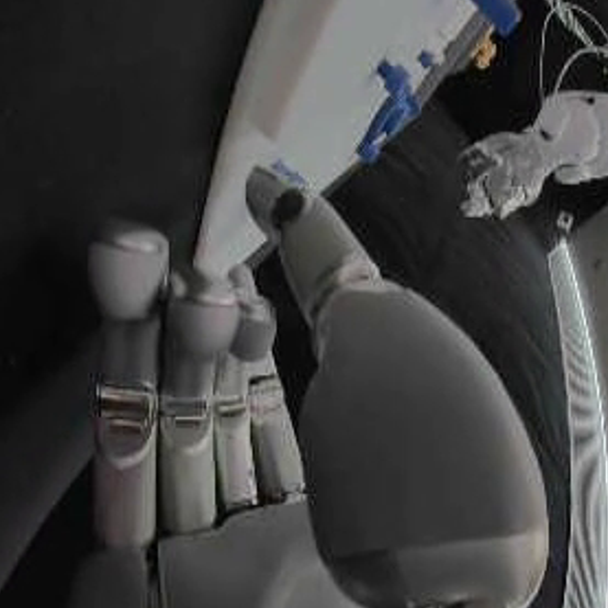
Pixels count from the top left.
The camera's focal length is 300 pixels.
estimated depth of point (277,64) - 0.074 metres
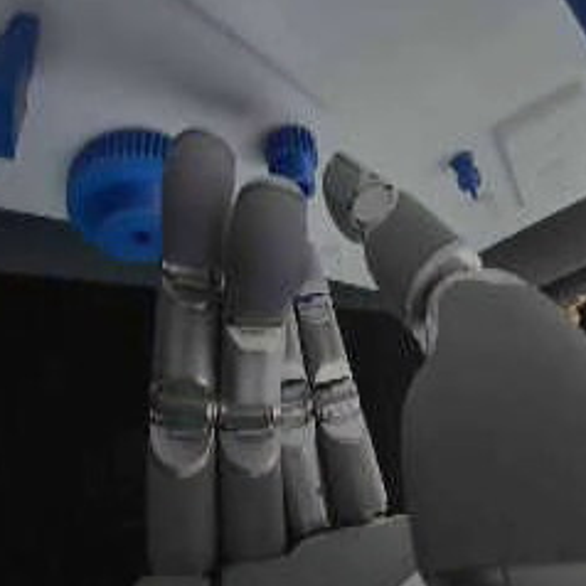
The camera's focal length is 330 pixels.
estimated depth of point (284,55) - 0.104 metres
